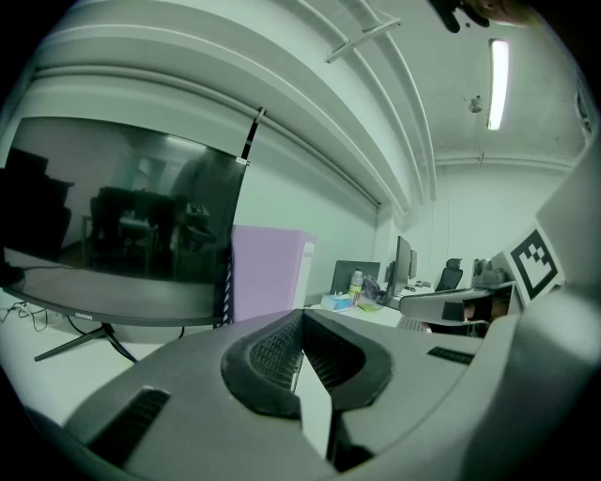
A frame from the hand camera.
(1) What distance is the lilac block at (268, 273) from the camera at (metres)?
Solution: 0.201 metres
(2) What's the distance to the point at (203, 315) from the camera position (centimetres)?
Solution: 24.7 centimetres
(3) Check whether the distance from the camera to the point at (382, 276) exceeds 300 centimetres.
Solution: no
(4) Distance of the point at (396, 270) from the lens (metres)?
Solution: 0.647 metres
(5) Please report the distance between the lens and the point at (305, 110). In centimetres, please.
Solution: 62.1 centimetres
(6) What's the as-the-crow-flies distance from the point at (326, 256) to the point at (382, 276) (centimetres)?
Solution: 101.0 centimetres
